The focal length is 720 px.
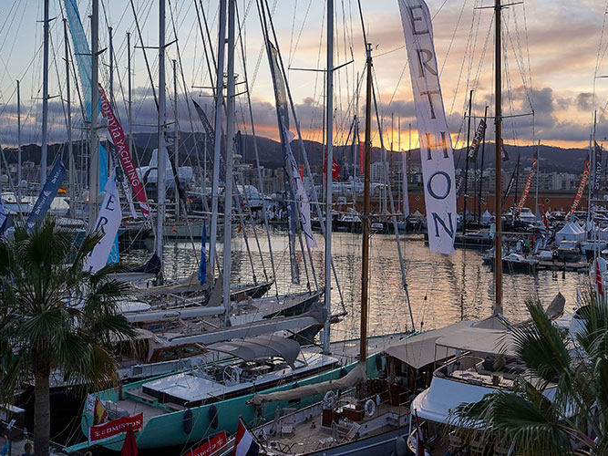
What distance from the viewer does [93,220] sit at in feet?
74.3

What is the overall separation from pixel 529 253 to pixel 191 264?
107 feet

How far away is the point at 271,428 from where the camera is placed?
16516mm

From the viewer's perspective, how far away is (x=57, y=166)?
82.3 feet

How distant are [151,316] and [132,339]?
9.83 meters

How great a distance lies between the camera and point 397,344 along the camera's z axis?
18386mm

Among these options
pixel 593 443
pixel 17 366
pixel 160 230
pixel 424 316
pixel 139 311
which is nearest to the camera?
pixel 593 443

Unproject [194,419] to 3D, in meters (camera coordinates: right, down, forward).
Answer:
(-2.69, 4.71, 17.72)

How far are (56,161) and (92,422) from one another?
1169cm

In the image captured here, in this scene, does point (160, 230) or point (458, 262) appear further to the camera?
point (458, 262)

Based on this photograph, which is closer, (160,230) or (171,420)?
(171,420)

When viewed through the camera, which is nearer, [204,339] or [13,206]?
[204,339]

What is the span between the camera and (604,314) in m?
7.68

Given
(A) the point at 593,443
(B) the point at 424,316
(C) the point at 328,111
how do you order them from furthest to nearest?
(B) the point at 424,316 → (C) the point at 328,111 → (A) the point at 593,443

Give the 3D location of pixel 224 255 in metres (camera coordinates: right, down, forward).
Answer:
(-2.37, 0.83, 21.54)

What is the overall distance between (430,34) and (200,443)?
36.5 ft

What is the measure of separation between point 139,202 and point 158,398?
13.3 meters

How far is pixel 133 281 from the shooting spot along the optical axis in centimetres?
2970

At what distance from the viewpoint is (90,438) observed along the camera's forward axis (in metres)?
15.2

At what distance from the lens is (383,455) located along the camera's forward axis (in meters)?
15.8

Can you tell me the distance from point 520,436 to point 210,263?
21958 mm

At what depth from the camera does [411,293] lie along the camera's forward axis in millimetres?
50349

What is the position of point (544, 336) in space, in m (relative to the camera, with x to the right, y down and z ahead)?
(2.66, 1.21, 7.84)
